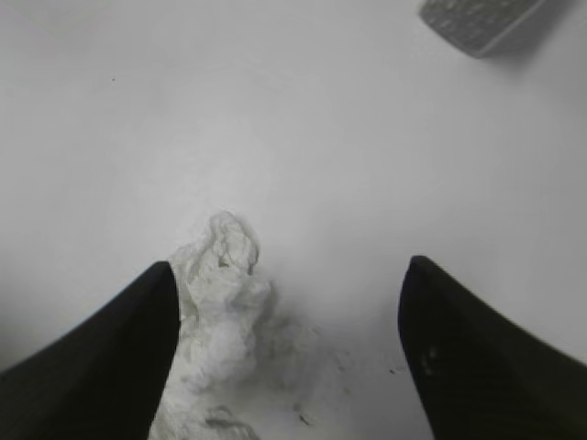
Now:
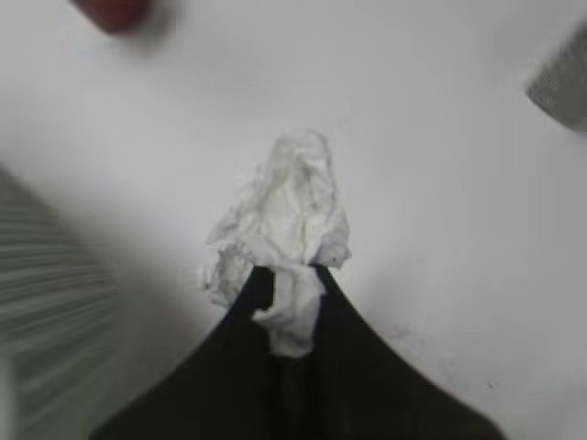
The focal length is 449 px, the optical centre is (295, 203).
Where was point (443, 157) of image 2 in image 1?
[346, 114]
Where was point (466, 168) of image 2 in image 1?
[373, 127]
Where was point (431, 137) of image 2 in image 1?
[331, 89]
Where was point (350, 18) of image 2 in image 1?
out of view
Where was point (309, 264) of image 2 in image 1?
moved
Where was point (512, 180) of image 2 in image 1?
[426, 140]
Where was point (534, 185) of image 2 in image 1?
[451, 146]
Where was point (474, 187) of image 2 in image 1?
[383, 151]
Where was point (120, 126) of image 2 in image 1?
out of view
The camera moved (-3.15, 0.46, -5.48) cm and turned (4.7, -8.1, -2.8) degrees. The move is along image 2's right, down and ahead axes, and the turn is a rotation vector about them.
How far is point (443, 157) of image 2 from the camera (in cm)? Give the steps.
Match in image 1: (346, 114)
Lens distortion: small
With the camera's turn undone = (346, 114) rotated by (-4.7, 8.1, 2.8) degrees = (414, 154)
Parallax in x = 414 - 443 = -29 px
Pixels from centre = 414 - 295 = 119 px
Depth = (focal length × move right - pixels from centre × move ahead) / parallax = (449 × (-3.15) - 119 × (-5.48)) / (-29) = (-1414.35 - (-652.12)) / (-29) = -762.23 / (-29) = 26.3 cm
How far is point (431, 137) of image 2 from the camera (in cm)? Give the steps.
Match in image 1: (331, 89)
Lens distortion: small
With the camera's turn undone = (331, 89) rotated by (-4.7, 8.1, 2.8) degrees = (400, 129)
Parallax in x = 400 - 431 = -31 px
Pixels from centre = 400 - 295 = 105 px
Depth = (focal length × move right - pixels from centre × move ahead) / parallax = (449 × (-3.15) - 105 × (-5.48)) / (-31) = (-1414.35 - (-575.4)) / (-31) = -838.95 / (-31) = 27.1 cm
